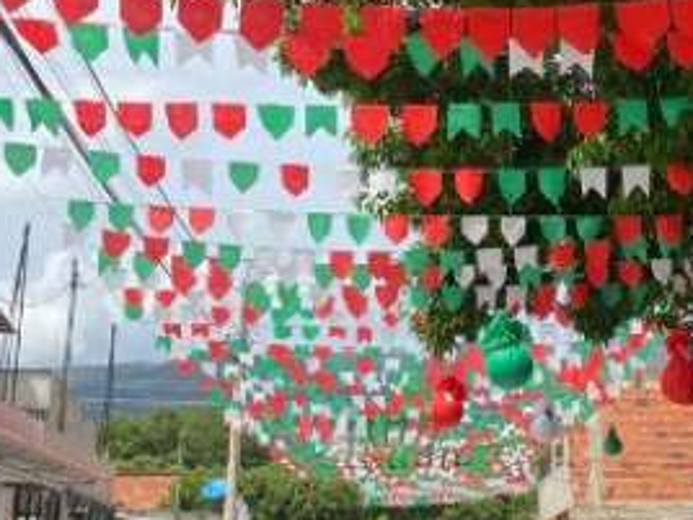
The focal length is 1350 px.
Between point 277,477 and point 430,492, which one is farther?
point 277,477

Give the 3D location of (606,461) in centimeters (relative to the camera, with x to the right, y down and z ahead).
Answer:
(578, 450, 2969)

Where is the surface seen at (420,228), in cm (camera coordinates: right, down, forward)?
(62, -26, 1130)

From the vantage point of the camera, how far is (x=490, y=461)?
114 feet

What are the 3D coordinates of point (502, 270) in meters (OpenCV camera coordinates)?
(1.31, 0.09, 11.21)

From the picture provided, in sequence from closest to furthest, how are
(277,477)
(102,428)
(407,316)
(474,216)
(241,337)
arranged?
1. (474,216)
2. (407,316)
3. (241,337)
4. (102,428)
5. (277,477)

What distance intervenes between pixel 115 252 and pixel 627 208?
15.2ft

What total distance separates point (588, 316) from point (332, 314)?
4110mm

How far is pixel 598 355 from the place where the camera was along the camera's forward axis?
17473 mm

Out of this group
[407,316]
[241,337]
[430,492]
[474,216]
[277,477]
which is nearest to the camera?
[474,216]

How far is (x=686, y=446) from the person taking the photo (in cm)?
2904

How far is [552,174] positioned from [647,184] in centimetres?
87

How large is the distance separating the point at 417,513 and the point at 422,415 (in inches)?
2031

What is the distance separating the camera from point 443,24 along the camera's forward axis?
667cm

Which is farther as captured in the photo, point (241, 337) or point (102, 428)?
point (102, 428)

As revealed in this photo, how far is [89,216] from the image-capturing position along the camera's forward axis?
11.4 meters

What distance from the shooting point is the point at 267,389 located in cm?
2133

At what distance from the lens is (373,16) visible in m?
6.97

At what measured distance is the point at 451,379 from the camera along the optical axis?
15337 mm

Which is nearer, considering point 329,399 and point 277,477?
point 329,399

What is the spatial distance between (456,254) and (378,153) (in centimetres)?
105

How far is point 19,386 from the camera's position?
84.6ft

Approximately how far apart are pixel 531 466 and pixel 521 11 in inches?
1412
